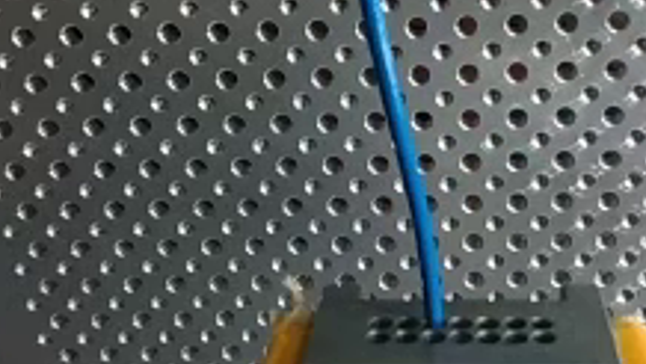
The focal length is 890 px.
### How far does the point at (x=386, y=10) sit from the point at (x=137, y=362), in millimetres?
roughly 220 millimetres

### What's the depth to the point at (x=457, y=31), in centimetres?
roughly 35.7 centimetres

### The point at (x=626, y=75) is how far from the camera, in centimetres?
roughly 35.2 centimetres

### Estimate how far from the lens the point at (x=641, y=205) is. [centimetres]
roughly 37.7 centimetres

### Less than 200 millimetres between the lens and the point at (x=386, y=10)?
no

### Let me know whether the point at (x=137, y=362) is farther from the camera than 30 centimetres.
yes

